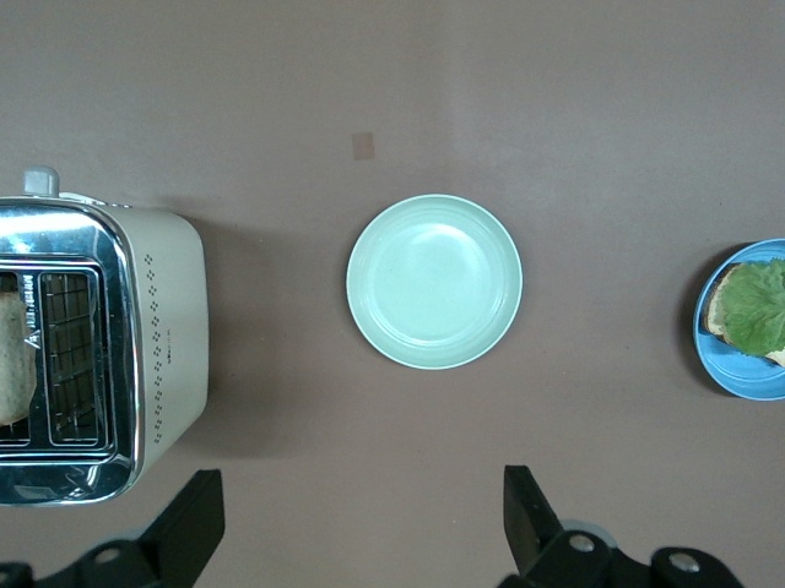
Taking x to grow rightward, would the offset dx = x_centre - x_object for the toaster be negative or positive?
positive
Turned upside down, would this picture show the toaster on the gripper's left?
no
